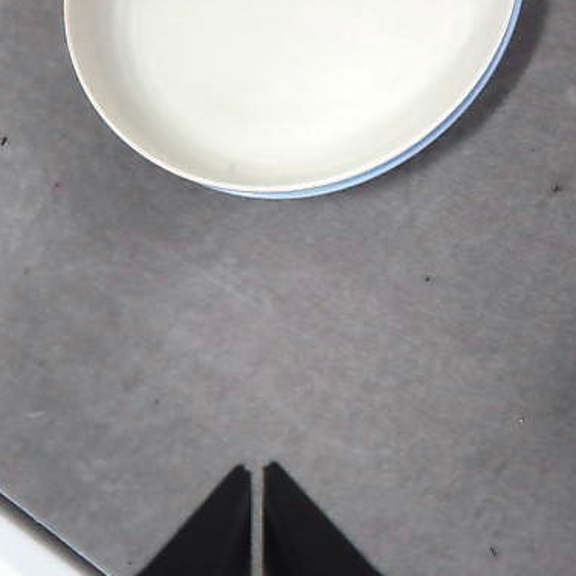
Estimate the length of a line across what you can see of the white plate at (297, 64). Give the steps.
Actual size ≈ 18.9 cm
Edges: (78, 78), (489, 78)
Apparent size = 489 - 78 = 411 px
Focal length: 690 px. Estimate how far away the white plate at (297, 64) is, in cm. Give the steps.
Distance from the camera = focal length · actual size / apparent size = 690 · 18.9 / 411 = 31.7 cm
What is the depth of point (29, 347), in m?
0.352
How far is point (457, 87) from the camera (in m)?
0.292
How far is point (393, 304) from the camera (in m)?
0.307
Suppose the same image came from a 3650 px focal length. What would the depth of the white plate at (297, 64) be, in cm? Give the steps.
Distance from the camera = focal length · actual size / apparent size = 3650 · 18.9 / 411 = 167.8 cm
